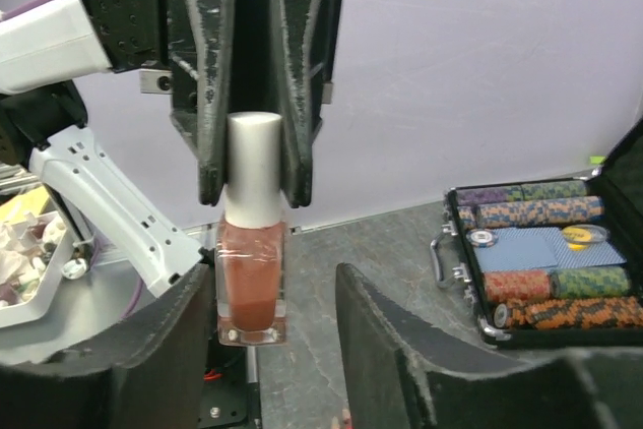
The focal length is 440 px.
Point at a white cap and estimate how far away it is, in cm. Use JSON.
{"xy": [253, 190], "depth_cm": 11.4}
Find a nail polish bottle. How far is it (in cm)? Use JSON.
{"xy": [253, 228], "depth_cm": 11.6}
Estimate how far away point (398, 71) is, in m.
0.69
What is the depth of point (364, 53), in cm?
67.2
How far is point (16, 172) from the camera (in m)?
1.18
